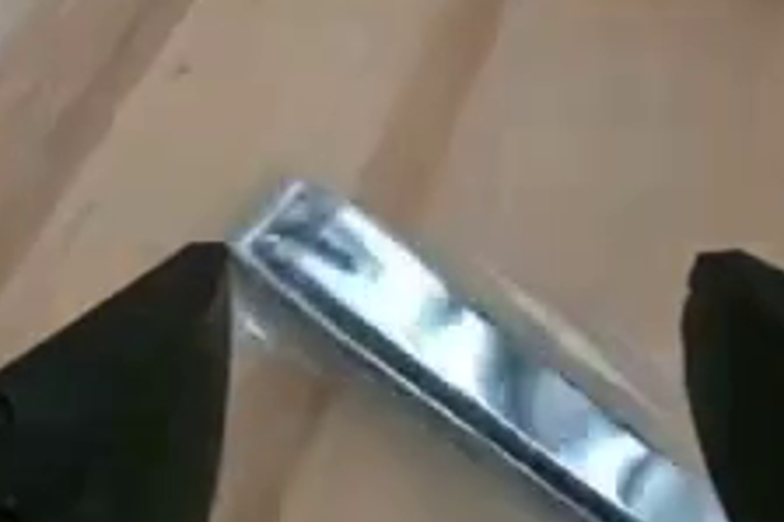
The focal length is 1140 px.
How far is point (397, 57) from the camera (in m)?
0.182
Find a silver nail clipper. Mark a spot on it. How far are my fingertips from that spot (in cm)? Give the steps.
Where the fingertips would meet: pixel (453, 287), depth ≈ 10.9 cm
Silver nail clipper: pixel (330, 264), depth ≈ 14.9 cm
Ahead = object depth - fingertip depth = 14.9 - 10.9 = 4.0 cm
Right of the fingertips ≈ -1.2 cm
Down from the fingertips ≈ 0.4 cm
Distance = √(ahead² + right² + down²) = √(4.0² + (-1.2)² + 0.4²) = 4.2 cm
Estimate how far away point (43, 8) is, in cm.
17.8
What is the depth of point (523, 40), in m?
0.188
